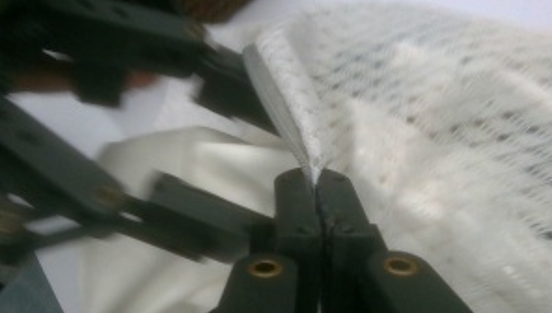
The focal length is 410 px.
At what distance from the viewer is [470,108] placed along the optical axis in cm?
17.1

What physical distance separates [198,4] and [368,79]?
19.3cm

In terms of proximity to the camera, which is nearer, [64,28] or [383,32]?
[64,28]

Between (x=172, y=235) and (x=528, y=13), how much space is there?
290 mm

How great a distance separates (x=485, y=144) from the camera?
17.1cm

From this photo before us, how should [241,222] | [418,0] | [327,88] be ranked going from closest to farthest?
[241,222] → [327,88] → [418,0]

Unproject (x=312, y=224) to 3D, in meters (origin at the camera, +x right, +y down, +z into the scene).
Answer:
(0.007, 0.014, 0.081)

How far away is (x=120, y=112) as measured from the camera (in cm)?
31.8

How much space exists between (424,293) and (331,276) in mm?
20

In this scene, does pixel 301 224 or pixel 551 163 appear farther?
pixel 551 163

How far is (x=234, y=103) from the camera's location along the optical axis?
153mm

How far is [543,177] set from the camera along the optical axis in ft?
0.556

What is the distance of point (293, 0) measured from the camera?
0.333 m

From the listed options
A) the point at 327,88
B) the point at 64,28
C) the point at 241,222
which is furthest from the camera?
the point at 327,88

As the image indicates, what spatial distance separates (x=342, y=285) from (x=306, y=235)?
0.038 feet

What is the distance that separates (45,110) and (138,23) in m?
0.253

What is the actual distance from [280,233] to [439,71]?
122 millimetres

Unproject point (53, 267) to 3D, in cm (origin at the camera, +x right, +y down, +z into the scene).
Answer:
(-15.0, 7.5, 26.6)

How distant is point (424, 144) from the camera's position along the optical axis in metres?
0.171

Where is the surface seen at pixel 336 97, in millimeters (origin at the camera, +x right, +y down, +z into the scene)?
(24, -23, 159)

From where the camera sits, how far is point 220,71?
14.0 centimetres

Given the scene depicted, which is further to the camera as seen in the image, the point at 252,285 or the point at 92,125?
the point at 92,125

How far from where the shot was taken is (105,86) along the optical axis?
15.2 cm
